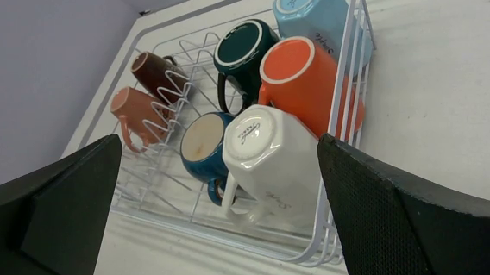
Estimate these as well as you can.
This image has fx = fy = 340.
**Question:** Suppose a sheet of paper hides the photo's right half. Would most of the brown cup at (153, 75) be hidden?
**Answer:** no

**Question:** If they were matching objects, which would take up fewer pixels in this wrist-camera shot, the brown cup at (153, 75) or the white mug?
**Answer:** the brown cup

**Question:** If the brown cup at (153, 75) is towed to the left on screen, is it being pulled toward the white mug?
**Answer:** no

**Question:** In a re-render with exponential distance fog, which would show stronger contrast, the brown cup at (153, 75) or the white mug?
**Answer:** the white mug

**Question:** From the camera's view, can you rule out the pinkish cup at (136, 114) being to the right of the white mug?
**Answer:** yes

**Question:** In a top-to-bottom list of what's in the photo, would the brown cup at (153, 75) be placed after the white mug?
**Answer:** no

